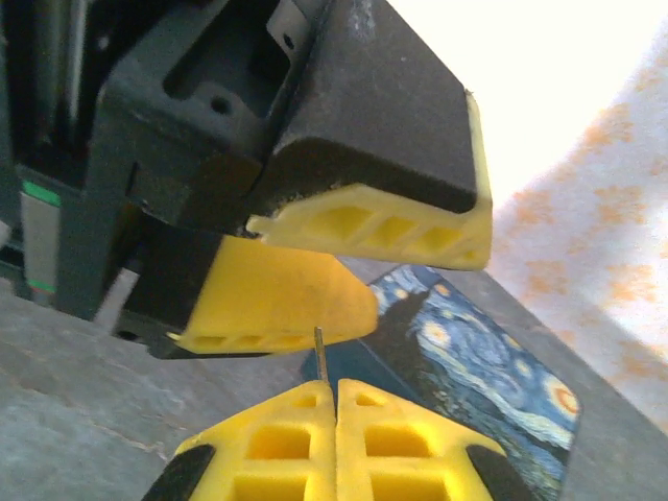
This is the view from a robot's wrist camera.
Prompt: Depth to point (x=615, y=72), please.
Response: 45.6 centimetres or so.

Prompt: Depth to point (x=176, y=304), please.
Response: 10.6 centimetres or so.

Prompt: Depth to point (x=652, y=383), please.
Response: 48.4 centimetres or so.

